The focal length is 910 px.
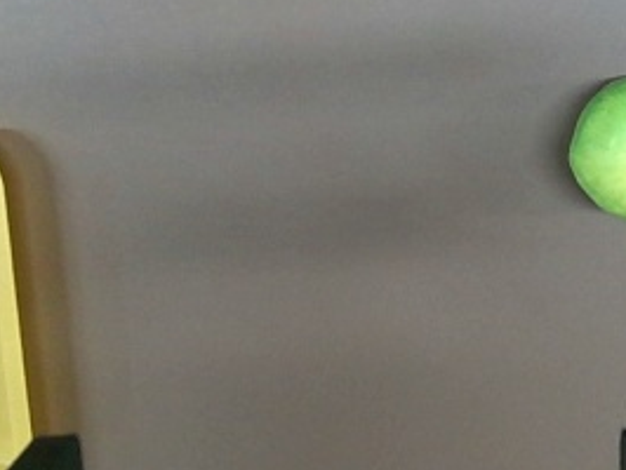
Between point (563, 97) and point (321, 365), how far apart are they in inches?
9.04

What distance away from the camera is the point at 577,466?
570mm

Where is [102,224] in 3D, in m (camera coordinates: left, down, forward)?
(0.135, -0.009, 0.612)

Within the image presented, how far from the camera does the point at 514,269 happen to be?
0.545 m

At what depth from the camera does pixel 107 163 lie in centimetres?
59.9

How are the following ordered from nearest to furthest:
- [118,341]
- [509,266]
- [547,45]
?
[547,45], [509,266], [118,341]

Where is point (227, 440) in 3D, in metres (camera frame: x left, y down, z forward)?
(0.055, 0.134, 0.633)

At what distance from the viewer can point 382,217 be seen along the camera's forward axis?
55.9 cm

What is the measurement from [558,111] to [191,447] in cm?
33.1

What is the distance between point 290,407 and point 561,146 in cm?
24.4

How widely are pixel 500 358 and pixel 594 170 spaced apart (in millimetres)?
155

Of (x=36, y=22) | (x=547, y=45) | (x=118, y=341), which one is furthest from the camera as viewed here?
(x=118, y=341)

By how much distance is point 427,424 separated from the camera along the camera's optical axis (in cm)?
58.9

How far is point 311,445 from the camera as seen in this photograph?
0.616 m

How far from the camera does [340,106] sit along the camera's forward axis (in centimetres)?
54.6

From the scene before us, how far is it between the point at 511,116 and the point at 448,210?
6.9 cm

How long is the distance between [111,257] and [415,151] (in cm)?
21.5

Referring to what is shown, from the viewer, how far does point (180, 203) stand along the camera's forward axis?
59.3 cm

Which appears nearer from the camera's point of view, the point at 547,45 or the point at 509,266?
the point at 547,45

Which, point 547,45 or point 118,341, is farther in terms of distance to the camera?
point 118,341

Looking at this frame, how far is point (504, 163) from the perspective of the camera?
52.9 cm

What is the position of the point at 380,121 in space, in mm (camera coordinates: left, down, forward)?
(-41, -69, 542)
